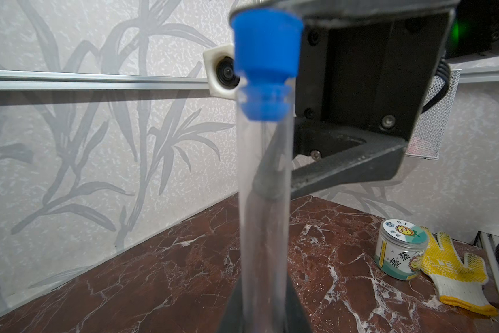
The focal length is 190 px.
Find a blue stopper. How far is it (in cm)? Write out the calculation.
Location: (267, 30)
Opposite edges: (234, 63), (298, 66)
Span in pixels = √((298 - 234)² + (66 - 63)²) = 64 px
True span ≈ 1.5 cm
Depth = focal length · true span / span in pixels = 190 · 1.5 / 64 = 4.5 cm
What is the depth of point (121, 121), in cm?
49.2
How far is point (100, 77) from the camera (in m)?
0.416
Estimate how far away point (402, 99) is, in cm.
9.3
